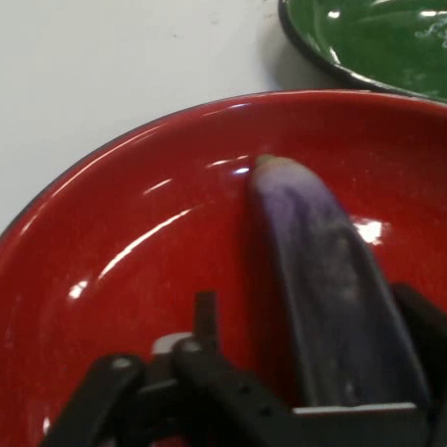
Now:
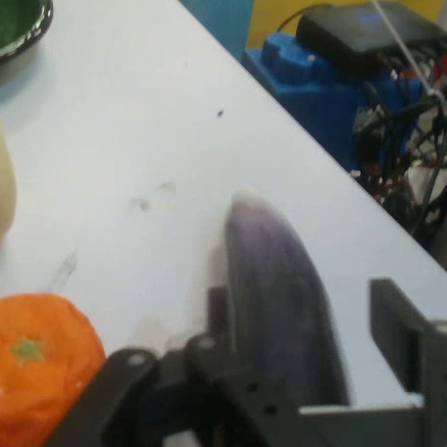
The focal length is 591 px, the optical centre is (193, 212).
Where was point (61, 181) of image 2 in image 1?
out of view
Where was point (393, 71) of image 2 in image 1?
out of view
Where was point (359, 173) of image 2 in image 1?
out of view
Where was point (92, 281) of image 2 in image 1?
out of view
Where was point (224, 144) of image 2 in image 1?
out of view
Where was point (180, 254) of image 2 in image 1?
out of view
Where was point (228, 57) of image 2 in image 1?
out of view
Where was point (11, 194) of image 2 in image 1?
out of view
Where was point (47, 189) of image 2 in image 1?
out of view
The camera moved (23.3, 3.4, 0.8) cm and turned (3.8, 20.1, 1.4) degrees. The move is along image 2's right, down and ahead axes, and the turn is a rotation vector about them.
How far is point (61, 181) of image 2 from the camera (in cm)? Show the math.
Match in image 1: out of view, so can't triangulate
Depth: about 30.7 cm
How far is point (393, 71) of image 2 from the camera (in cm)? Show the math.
Match in image 1: out of view, so can't triangulate
Depth: about 91.6 cm
